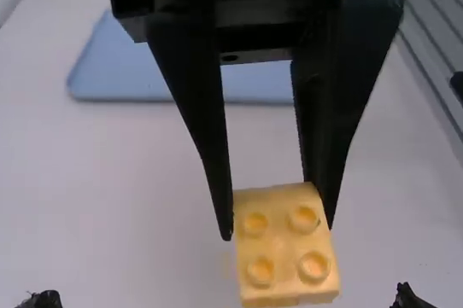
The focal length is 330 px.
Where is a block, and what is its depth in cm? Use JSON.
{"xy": [287, 265], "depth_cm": 10.7}
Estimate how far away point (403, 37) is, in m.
0.53
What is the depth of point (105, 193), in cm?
36.7
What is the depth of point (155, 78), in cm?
48.6
